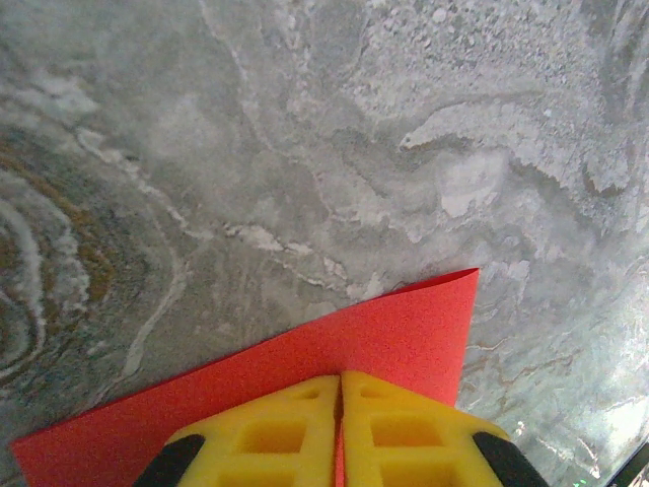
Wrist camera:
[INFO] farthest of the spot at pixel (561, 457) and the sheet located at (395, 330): the spot at pixel (561, 457)
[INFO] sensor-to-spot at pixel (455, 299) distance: 10.5 cm
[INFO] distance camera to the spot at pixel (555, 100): 10.4 cm
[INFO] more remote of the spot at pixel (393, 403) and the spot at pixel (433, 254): the spot at pixel (433, 254)
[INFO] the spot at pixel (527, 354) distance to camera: 14.8 cm
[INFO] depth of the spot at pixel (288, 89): 6.2 cm
